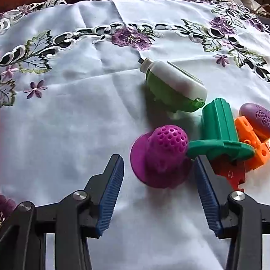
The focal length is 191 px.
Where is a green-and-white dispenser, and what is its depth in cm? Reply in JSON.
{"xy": [175, 87], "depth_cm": 16.6}
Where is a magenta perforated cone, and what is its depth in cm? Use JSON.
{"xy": [162, 155], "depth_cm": 13.8}
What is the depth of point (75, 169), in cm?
14.4
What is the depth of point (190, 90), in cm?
16.6
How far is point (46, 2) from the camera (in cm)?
28.6
